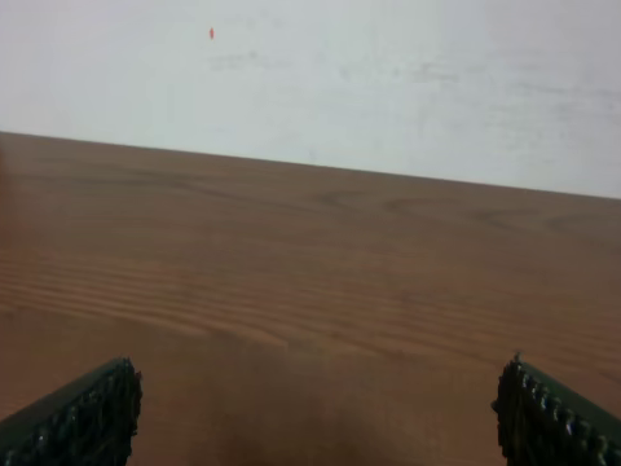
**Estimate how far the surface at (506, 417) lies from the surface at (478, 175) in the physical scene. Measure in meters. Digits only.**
0.56

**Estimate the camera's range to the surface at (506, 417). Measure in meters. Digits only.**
0.09

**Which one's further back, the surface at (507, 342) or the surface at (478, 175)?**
surface at (478, 175)

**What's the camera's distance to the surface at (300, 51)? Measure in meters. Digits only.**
0.54

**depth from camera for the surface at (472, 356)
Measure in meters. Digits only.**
0.32

